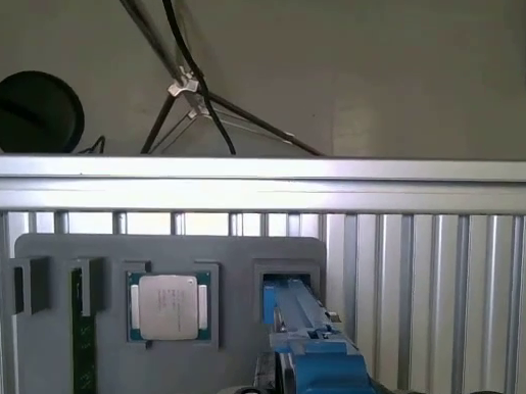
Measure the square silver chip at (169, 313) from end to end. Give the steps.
Actual size ~ 4.2 cm
Edges: (169, 275), (169, 339)
Size in pixels = 339 - 275 = 64 px
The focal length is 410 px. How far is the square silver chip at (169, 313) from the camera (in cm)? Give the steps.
Distance = focal length * actual size / size in pixels = 410 * 4.2 / 64 = 26.9 cm
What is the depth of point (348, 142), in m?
1.099
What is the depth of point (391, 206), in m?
0.289
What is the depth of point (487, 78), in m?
1.110
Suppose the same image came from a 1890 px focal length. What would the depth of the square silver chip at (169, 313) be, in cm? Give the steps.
Distance = focal length * actual size / size in pixels = 1890 * 4.2 / 64 = 124.0 cm
